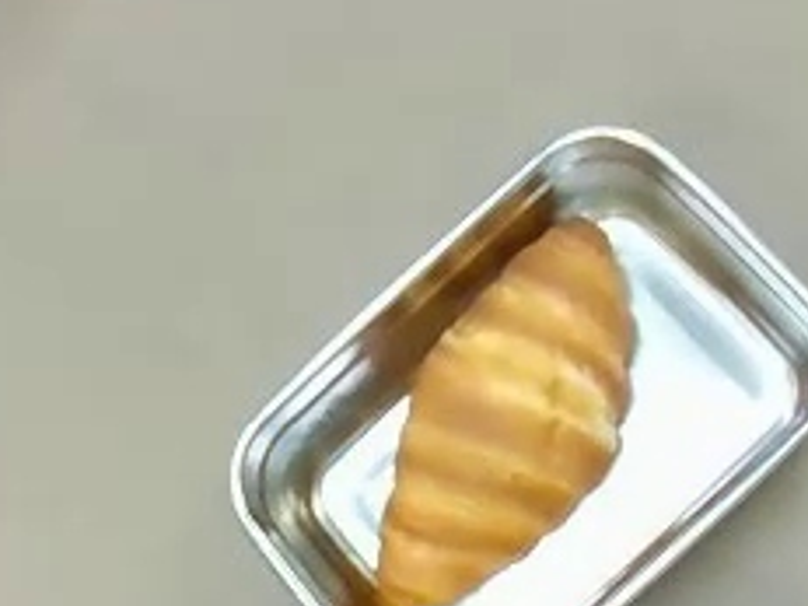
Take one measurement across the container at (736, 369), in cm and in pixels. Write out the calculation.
True span ≈ 13.6 cm
Edge pixels: (400, 281), (660, 570)
Apparent span = √((660 - 400)² + (570 - 281)²) = 389 px
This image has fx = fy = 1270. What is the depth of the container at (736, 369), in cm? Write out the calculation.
Depth = focal length × true span / apparent span = 1270 × 13.6 / 389 = 44.4 cm
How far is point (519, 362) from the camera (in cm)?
41.9
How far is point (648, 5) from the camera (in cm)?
45.2
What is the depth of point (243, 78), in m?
0.53
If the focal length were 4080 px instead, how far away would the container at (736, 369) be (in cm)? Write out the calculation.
Depth = focal length × true span / apparent span = 4080 × 13.6 / 389 = 142.6 cm
